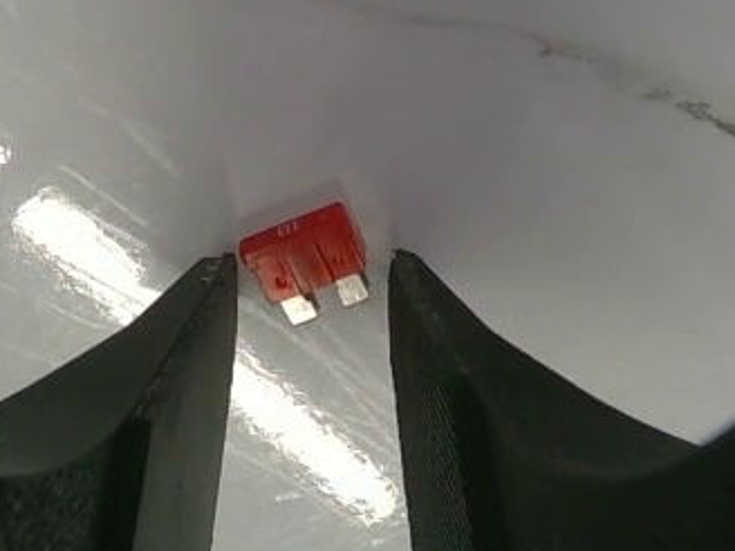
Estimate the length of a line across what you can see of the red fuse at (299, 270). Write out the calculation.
Actual size: about 1.9 cm
Edges: (260, 285), (363, 246)
Apparent size = sqrt((363 - 260)^2 + (285 - 246)^2) = 110 px
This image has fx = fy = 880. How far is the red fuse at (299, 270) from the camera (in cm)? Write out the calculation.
Distance = focal length * actual size / apparent size = 880 * 1.9 / 110 = 15.2 cm
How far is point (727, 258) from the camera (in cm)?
15.3
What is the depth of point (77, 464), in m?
0.063
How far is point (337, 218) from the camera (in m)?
0.147
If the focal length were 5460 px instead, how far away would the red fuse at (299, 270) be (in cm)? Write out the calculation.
Distance = focal length * actual size / apparent size = 5460 * 1.9 / 110 = 94.3 cm
